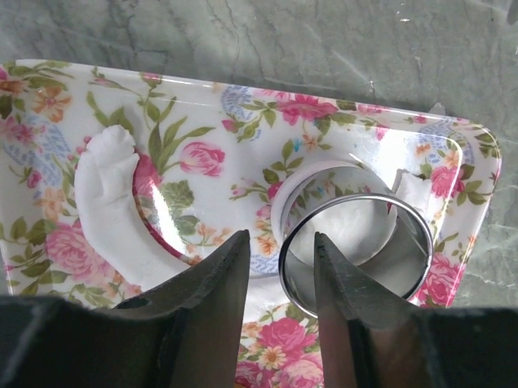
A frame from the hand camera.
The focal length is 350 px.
- the floral tray at <226, 136> left or right of hand: left
- forward reach from fingertips to the floral tray at <226, 136>: 0.038m
